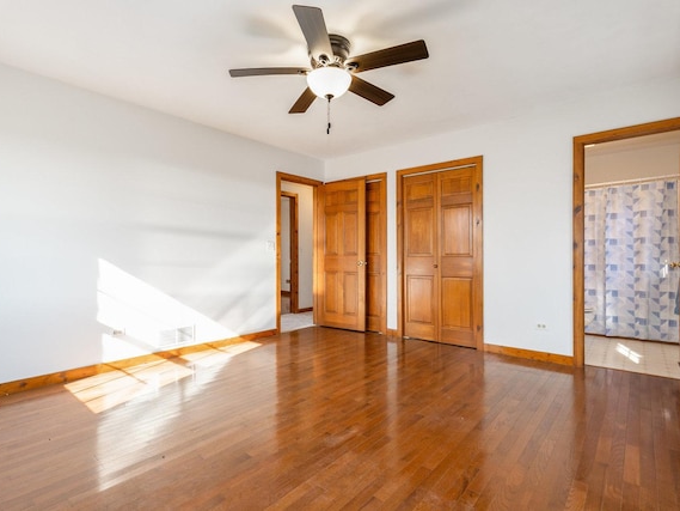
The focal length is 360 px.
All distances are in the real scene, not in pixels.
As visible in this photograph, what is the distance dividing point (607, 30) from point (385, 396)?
307 cm

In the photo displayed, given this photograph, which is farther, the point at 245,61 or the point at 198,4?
the point at 245,61

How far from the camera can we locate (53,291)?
3070mm

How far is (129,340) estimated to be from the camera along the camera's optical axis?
359cm

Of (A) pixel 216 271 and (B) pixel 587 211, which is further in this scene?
(B) pixel 587 211

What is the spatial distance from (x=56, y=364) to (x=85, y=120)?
2.24m

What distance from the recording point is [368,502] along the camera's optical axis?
5.34 ft

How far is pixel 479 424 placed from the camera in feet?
7.96

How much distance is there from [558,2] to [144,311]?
4259 millimetres

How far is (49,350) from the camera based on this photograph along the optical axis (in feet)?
10.1

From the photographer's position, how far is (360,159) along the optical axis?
18.1 feet

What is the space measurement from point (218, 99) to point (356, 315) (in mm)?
3391

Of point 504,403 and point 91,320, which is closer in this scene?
point 504,403

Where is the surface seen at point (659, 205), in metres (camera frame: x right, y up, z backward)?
(4.19, 0.66, -4.93)

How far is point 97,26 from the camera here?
2.41 metres

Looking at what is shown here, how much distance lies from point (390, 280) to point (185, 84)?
3.44 m

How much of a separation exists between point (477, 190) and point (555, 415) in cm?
263

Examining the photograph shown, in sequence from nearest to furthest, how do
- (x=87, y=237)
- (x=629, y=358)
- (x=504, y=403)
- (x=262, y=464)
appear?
(x=262, y=464) → (x=504, y=403) → (x=87, y=237) → (x=629, y=358)

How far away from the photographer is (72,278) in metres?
3.18

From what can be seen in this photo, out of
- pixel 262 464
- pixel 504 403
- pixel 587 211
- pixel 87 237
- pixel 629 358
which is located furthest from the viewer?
pixel 587 211

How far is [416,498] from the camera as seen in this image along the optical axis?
1668 millimetres

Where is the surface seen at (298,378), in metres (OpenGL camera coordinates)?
(-0.39, -1.12, -3.27)

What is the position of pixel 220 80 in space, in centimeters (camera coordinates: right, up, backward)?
(-107, 155, -317)
